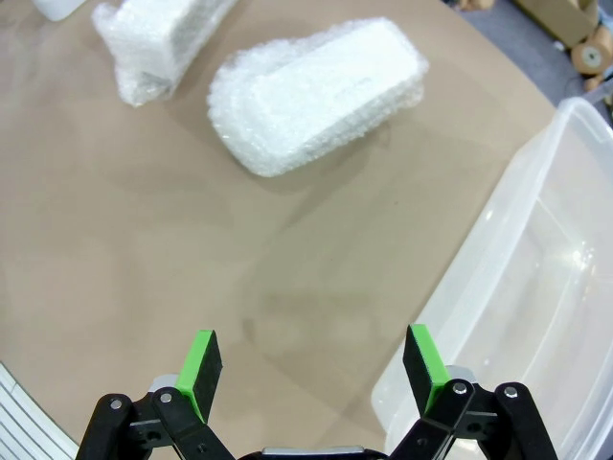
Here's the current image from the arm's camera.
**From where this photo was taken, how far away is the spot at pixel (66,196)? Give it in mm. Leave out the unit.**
240

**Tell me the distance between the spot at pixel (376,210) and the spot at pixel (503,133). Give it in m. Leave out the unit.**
0.175

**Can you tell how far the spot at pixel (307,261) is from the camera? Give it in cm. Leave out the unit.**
26.4

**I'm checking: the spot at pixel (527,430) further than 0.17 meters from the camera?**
No.

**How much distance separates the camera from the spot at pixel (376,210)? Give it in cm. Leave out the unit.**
27.9

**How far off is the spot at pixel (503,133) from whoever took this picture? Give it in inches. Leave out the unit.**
12.4

